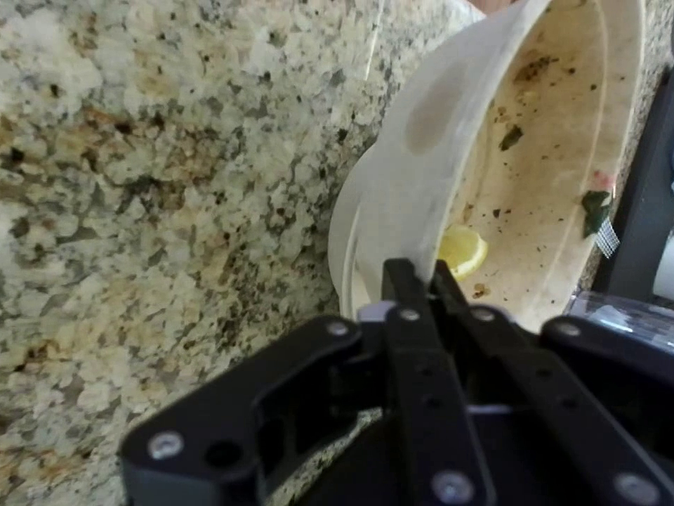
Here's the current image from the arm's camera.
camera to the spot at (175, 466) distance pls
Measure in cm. Measured from the camera, the spot at (175, 466) is 8.0 cm away.
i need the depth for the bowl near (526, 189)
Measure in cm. The range from the camera to the bowl near (526, 189) is 29.5 cm.
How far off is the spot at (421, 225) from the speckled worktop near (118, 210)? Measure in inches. The speckled worktop near (118, 210) and the spot at (421, 225) are 6.3 in apart.
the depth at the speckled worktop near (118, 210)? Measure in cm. The distance from the camera to the speckled worktop near (118, 210) is 24.9 cm.
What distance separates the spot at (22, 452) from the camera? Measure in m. From the viewpoint of this photo, the spot at (22, 452) is 0.250 m away.
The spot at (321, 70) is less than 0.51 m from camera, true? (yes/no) yes
